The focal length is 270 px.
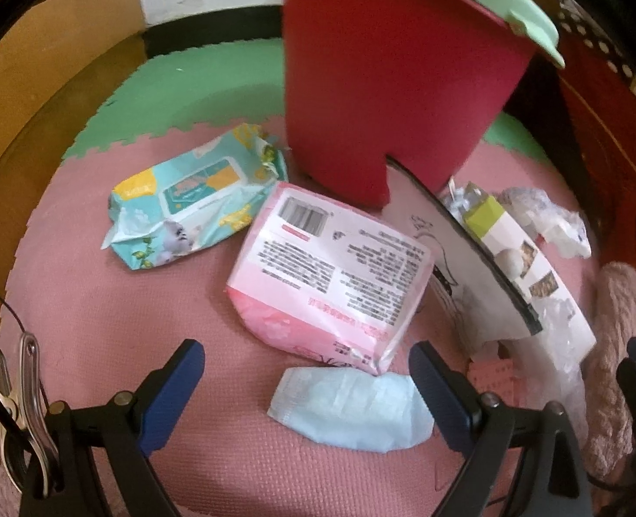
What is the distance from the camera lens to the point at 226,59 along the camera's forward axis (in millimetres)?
531

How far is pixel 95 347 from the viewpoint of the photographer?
0.19 meters

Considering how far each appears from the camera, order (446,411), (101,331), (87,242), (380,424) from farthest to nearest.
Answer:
(87,242) > (101,331) > (380,424) > (446,411)

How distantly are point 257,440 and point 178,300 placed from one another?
143 millimetres

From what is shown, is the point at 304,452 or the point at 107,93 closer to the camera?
the point at 304,452

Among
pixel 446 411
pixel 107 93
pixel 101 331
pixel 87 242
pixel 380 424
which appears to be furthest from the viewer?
pixel 107 93

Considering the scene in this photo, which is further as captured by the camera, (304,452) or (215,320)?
(215,320)

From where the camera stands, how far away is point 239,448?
0.17 meters

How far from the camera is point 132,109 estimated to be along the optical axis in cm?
39.4

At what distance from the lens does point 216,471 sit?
0.15 meters

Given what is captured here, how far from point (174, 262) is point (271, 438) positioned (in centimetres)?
18.6

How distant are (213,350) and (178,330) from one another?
0.126 ft

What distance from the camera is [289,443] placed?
17.5cm

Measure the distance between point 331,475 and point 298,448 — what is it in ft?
0.12

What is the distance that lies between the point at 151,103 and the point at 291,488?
2.156 feet

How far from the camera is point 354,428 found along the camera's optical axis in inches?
6.18

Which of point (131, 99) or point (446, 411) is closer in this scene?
point (446, 411)

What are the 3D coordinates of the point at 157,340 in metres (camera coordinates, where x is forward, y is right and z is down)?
(0.200, -0.144, 0.073)

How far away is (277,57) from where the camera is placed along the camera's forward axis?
0.54 m

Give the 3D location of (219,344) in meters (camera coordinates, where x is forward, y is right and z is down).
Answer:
(0.208, -0.084, 0.073)

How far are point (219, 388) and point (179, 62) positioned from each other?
82.0 centimetres

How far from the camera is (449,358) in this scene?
0.20 m

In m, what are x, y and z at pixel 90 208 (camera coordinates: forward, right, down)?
(0.264, -0.314, -0.073)
